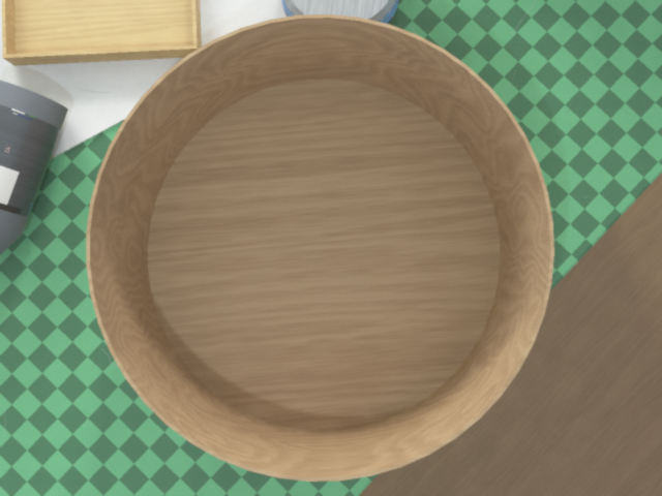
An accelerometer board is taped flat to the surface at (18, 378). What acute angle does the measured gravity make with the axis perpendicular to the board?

0°

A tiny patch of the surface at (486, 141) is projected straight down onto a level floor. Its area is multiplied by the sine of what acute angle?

0°

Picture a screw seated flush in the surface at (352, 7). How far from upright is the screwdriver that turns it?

0°

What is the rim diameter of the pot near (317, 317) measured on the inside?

0.247 metres

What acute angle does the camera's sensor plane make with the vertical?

87°

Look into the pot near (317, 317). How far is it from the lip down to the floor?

0.108 metres

